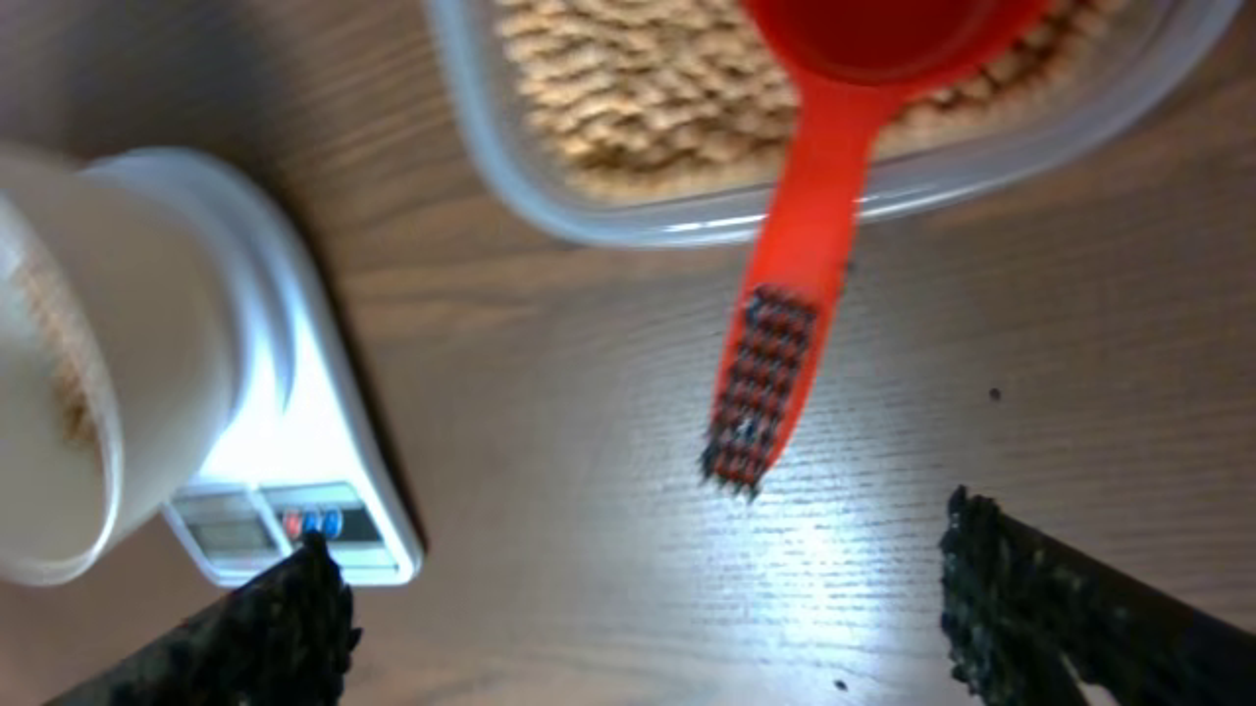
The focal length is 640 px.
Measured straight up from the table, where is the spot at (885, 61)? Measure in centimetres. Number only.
6.1

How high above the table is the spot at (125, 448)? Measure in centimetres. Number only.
10.5

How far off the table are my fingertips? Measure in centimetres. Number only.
14.8

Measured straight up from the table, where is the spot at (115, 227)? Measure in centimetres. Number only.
7.8

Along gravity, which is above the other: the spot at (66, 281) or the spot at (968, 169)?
spot at (66, 281)

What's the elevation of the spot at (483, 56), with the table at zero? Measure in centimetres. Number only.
6.9

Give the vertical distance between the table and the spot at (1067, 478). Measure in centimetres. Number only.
0.0

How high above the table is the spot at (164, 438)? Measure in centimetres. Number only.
9.1

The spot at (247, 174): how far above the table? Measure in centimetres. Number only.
0.0

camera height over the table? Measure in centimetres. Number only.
22.3

